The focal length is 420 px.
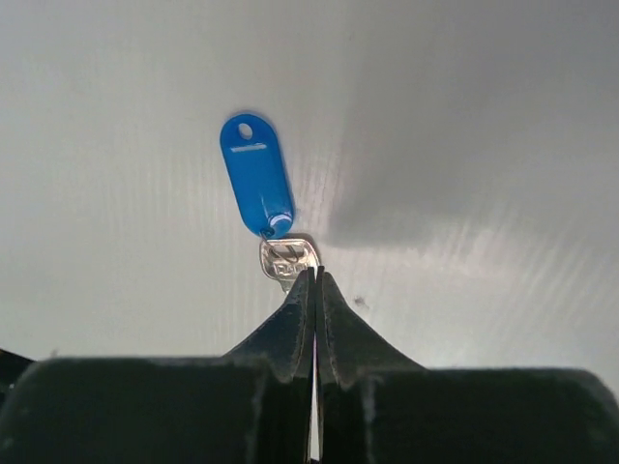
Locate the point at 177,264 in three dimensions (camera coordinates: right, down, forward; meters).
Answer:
(-0.061, 0.015, 0.194)

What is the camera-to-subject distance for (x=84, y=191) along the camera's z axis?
18.8 cm

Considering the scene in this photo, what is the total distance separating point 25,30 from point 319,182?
0.12m

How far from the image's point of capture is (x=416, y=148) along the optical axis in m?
0.14

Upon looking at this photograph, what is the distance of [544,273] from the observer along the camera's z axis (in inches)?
5.75

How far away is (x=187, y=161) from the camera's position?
0.542ft

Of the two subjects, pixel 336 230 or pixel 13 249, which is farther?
pixel 13 249

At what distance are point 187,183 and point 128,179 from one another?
28 mm

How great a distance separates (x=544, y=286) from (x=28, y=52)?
213mm

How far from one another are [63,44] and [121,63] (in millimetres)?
24

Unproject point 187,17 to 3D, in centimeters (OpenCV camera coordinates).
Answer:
(-4.0, -7.1, 13.8)

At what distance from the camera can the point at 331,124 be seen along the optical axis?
0.14 m

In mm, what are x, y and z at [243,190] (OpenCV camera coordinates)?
(-25, -16, 161)

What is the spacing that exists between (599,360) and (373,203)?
0.352 feet

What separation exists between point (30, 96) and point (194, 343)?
13.5 centimetres

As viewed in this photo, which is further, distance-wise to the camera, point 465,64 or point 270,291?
point 270,291

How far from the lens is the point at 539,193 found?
0.13 metres

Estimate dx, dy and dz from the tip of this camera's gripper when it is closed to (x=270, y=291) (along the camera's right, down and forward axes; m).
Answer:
(-0.020, 0.010, 0.037)

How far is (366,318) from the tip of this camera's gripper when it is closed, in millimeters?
42

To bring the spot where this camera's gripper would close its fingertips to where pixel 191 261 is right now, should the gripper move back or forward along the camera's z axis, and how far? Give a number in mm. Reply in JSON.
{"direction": "forward", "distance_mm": 41}

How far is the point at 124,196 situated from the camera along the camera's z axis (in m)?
0.18

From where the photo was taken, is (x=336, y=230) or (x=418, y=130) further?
(x=336, y=230)

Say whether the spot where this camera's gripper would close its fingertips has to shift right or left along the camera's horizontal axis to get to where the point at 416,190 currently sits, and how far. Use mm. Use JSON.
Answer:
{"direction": "right", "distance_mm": 35}

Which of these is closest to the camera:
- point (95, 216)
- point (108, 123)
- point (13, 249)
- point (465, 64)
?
point (465, 64)

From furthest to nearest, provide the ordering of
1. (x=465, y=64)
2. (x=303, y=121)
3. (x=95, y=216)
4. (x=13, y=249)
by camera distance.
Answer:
(x=13, y=249) → (x=95, y=216) → (x=303, y=121) → (x=465, y=64)

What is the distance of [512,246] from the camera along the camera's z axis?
0.14 m

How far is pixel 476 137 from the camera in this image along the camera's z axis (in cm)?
13.1
